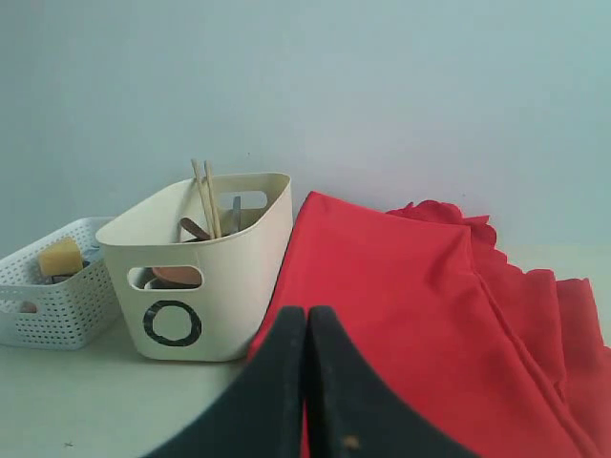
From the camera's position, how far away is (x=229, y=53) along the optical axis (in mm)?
652

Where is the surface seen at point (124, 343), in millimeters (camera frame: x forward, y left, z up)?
(550, 208, -154)

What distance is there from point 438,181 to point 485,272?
5.64 inches

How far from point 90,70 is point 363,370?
0.731m

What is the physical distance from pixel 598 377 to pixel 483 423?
0.394 ft

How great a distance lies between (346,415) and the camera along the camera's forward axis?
71 millimetres

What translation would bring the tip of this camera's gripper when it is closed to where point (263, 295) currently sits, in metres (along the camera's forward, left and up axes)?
(0.367, 0.042, -0.056)

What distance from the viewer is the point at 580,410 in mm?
373

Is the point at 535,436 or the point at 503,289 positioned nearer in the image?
the point at 535,436

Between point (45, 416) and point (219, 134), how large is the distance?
41.4cm

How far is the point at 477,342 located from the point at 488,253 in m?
0.208

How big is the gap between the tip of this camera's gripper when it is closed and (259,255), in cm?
35.3

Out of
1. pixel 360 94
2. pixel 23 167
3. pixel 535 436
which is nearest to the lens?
pixel 535 436

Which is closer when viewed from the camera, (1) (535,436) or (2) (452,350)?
(1) (535,436)

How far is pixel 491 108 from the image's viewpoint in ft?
2.030

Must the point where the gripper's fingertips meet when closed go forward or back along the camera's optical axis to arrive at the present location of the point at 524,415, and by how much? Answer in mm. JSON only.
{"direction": "forward", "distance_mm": 251}

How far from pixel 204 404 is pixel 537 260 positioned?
18.06 inches

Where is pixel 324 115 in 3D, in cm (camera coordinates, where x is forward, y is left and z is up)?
(66.0, -2.8, 13.3)

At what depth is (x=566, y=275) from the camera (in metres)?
0.588

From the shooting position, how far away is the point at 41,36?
0.691 metres

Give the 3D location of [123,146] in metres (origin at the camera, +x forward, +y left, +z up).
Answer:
(0.732, 0.279, 0.099)

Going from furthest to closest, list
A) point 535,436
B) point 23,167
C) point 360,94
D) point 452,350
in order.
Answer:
point 23,167 → point 360,94 → point 452,350 → point 535,436

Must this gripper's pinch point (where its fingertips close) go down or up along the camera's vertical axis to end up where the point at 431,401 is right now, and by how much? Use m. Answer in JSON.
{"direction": "down", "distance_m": 0.128}

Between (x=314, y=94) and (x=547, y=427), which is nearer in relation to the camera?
(x=547, y=427)

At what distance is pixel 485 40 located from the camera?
23.26 inches

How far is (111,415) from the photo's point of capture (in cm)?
43.5

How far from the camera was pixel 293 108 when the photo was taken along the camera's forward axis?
0.664 m
